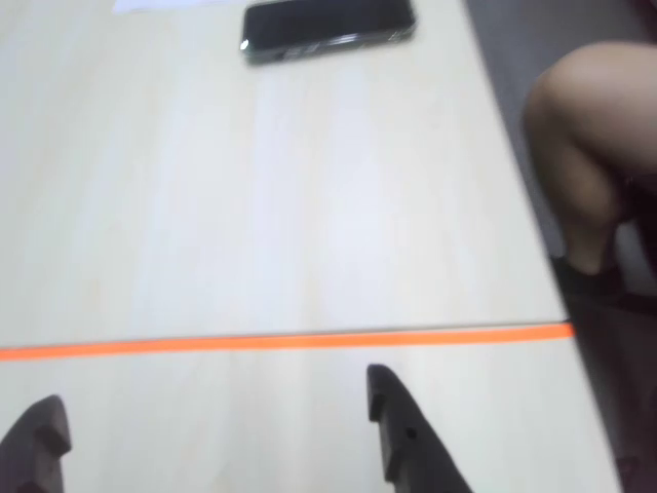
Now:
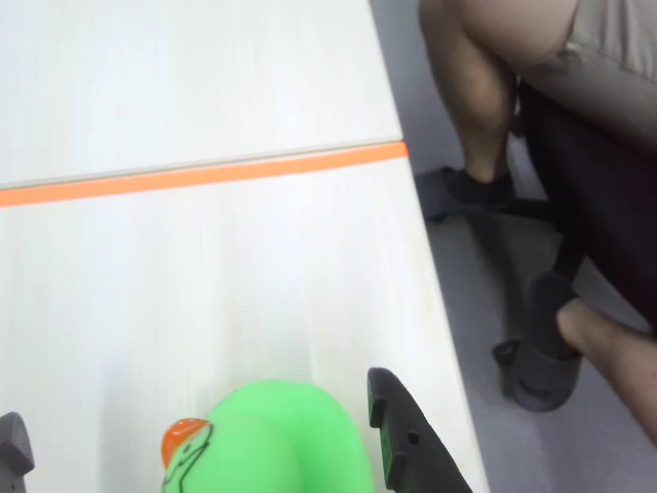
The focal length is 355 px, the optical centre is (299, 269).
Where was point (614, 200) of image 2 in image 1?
out of view
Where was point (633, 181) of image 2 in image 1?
out of view
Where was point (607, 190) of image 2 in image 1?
out of view
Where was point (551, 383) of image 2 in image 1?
out of view
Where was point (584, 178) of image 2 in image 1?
out of view
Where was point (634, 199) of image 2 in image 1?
out of view
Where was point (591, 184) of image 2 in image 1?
out of view
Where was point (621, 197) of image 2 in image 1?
out of view
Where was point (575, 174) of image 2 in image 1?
out of view
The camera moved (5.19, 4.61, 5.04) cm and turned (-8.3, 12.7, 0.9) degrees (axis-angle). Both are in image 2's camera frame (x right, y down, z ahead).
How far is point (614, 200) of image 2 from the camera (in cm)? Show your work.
In image 1: out of view, so can't triangulate
Depth by eye: about 42.1 cm
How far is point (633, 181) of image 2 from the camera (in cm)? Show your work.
In image 1: out of view, so can't triangulate
Depth by eye: about 40.7 cm
